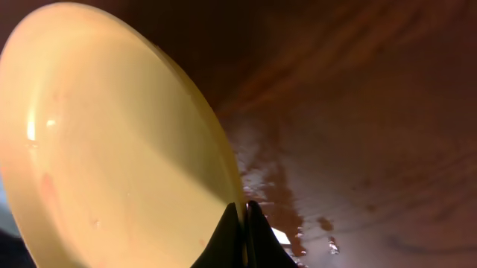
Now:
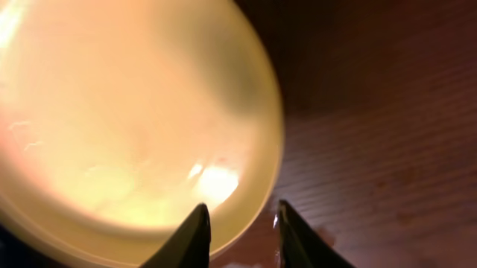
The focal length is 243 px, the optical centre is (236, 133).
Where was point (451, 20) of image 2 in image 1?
[371, 102]
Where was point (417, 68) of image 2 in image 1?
[360, 125]
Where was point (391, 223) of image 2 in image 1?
[364, 213]
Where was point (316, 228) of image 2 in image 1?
[317, 219]
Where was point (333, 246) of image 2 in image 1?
[331, 230]
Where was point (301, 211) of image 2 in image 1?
[309, 208]
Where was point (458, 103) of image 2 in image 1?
[385, 141]
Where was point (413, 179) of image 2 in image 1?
[371, 184]
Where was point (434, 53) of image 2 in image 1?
[367, 117]
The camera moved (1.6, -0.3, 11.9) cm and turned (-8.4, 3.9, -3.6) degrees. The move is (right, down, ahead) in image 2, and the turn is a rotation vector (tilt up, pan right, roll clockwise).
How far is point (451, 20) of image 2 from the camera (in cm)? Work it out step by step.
Match in image 1: (371, 102)
Lens distortion: small
Corrected for the turn = (371, 102) rotated by (8.4, -3.9, 3.6) degrees = (356, 75)
Shift in x = 356 - 451 = -95 px
Pixels from centre = 356 - 236 = 120 px
Depth = (focal length * move right - pixels from centre * move ahead) / shift = (243 * 1.6 - 120 * 11.9) / (-95) = (388.8 - 1428) / (-95) = -1039.2 / (-95) = 10.9 cm
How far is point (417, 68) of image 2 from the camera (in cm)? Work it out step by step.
Match in image 1: (360, 125)
Lens distortion: small
Corrected for the turn = (360, 125) rotated by (8.4, -3.9, 3.6) degrees = (343, 97)
Shift in x = 343 - 417 = -74 px
Pixels from centre = 343 - 236 = 107 px
Depth = (focal length * move right - pixels from centre * move ahead) / shift = (243 * 1.6 - 107 * 11.9) / (-74) = (388.8 - 1273.3) / (-74) = -884.5 / (-74) = 12.0 cm
